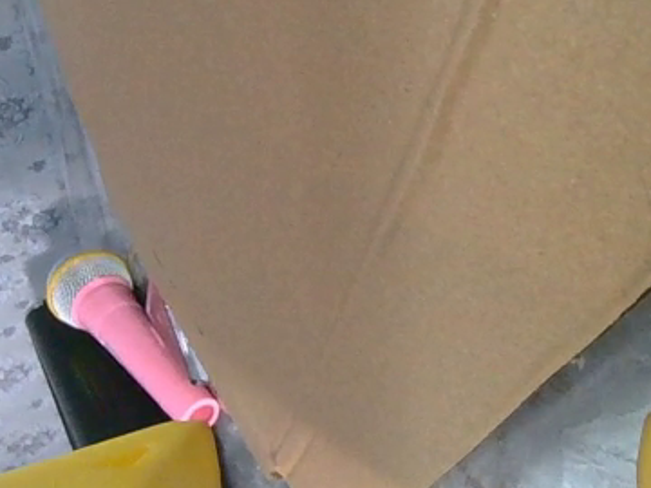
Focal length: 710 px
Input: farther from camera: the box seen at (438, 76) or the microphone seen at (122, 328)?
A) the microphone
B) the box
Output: A)
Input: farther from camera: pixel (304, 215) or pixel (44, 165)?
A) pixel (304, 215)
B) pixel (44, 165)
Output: B)
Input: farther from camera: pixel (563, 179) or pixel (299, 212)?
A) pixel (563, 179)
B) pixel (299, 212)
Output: B)
